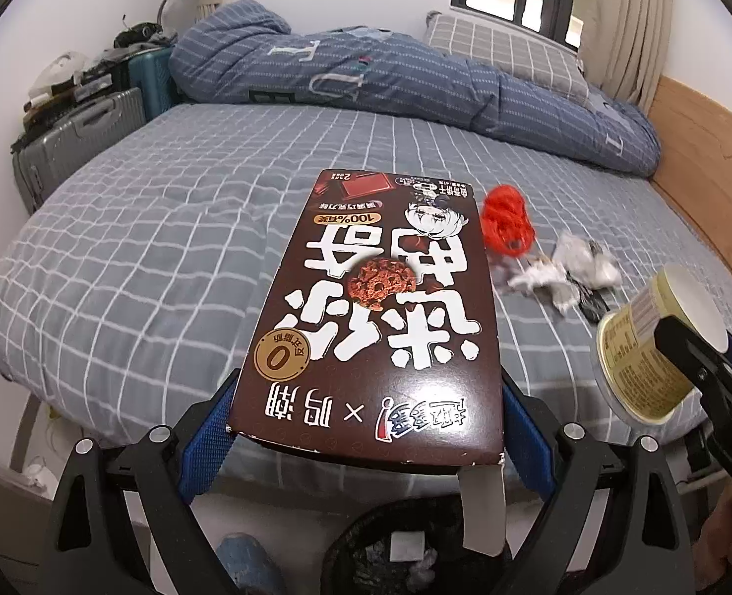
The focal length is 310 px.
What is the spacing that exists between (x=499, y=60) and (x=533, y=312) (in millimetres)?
955

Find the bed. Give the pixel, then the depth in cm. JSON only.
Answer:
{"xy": [145, 242], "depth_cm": 27.2}

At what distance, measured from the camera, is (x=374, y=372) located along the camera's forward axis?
0.10m

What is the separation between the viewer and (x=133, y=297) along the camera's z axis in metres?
0.23

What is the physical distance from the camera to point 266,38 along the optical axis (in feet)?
2.23

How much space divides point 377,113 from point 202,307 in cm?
76.5

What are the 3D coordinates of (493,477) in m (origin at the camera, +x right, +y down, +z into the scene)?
(0.042, 0.059, 0.081)

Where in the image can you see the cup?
(651,353)

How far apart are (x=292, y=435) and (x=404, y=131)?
2.421ft

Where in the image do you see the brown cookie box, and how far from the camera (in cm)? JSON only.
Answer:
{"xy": [382, 312], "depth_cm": 10.9}

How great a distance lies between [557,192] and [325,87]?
0.66 metres

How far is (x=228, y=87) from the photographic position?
715mm

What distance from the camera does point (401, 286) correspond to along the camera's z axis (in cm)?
11.6

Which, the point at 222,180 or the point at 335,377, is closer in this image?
the point at 335,377

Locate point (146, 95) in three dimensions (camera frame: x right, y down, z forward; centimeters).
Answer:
(-72.1, -65.7, 63.6)

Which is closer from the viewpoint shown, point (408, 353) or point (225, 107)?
point (408, 353)

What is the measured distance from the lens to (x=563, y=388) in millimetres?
208

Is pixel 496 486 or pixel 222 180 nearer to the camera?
pixel 496 486

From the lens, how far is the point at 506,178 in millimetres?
530

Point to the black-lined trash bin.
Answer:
(408, 556)

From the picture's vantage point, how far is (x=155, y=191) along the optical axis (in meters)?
0.35
